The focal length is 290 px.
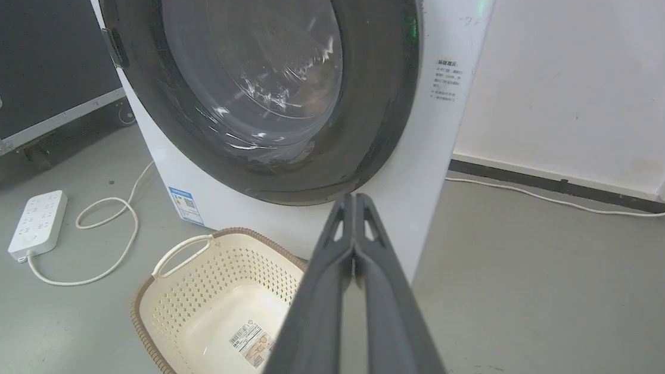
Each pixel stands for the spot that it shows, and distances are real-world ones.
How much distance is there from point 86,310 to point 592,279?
116.1 centimetres

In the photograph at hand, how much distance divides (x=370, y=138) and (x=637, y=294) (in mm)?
785

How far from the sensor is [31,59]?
0.882m

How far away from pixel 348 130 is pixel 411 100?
3.66 inches

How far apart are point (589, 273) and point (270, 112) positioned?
835 millimetres

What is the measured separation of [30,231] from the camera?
0.771 m

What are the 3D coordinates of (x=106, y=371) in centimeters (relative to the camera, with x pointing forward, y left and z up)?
(53.2, 41.7, -34.1)

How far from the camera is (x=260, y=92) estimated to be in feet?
1.679

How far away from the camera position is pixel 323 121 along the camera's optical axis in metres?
0.440

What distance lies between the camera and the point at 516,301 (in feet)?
2.055

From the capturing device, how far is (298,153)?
455 millimetres

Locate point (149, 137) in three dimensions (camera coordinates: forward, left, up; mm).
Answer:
(632, 391, 106)

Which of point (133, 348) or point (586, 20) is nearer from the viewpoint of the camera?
point (133, 348)

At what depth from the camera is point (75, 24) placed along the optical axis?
0.972 m

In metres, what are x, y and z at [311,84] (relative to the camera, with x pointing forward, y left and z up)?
(0.456, 0.032, 0.160)

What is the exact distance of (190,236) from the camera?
30.98 inches

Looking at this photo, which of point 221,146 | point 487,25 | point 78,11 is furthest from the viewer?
point 78,11

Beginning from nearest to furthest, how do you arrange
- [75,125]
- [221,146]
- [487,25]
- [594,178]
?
[487,25] < [221,146] < [594,178] < [75,125]

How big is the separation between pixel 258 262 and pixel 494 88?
78.6 cm

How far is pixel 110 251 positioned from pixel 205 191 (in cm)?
33.2

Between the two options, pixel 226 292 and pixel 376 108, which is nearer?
pixel 376 108

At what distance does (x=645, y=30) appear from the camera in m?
0.608

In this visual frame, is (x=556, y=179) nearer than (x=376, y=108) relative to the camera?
No
